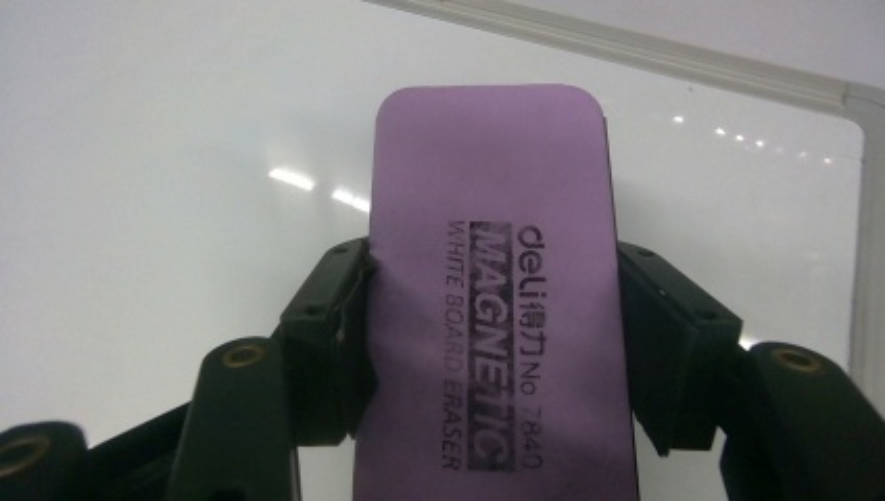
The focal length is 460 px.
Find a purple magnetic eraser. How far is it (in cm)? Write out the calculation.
Pixel: (495, 422)
Edge pixels: (370, 293), (616, 293)
Size in the image = 616 - 370 = 246 px
Real size ≈ 4.5 cm
Depth = focal length * real size / size in the image = 460 * 4.5 / 246 = 8.4 cm
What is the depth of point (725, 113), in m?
0.178
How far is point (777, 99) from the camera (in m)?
0.179
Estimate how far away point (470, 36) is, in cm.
19.9
